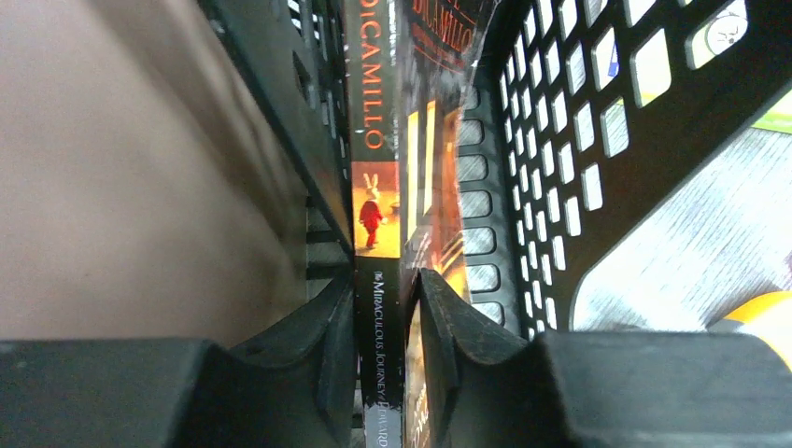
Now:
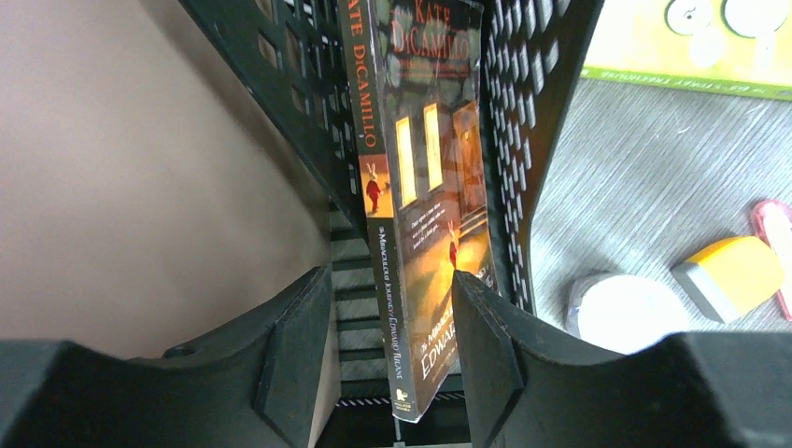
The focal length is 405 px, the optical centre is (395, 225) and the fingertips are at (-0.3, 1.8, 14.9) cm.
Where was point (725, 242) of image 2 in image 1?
[768, 297]
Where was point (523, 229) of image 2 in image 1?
[567, 282]
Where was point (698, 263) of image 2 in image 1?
[740, 321]
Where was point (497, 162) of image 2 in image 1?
[513, 193]
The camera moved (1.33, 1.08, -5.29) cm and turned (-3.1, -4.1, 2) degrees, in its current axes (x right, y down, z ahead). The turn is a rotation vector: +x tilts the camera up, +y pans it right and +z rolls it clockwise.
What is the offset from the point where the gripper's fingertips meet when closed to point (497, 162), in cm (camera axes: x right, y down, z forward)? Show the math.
Match in image 1: (513, 193)
Lens distortion: small
Without the rotation = (513, 193) rotated by (3.1, 4.1, -2) degrees = (544, 165)
Disparity in x = 544 − 497 = 47 px
Pixels from centre = 544 − 395 = 149 px
Depth = (focal length × move right − pixels from centre × move ahead) ÷ disparity = (405 × 1.33 − 149 × (-5.29)) ÷ 47 = (538.65 − (-788.21)) ÷ 47 = 1326.86 ÷ 47 = 28.2 cm
Right of the camera = (x − centre x) × depth ÷ focal length = (497 − 395) × 28.2 ÷ 405 = 7.1 cm
Down from the camera = (y − centre y) × depth ÷ focal length = (162 − 225) × 28.2 ÷ 405 = -4.4 cm
Offset = (right, down, depth) − fingertips = (7.1, -4.4, 28.2) − (-0.3, 1.8, 14.9) = (7.4, -6.2, 13.3) cm
Is that point where the fingertips would close? no
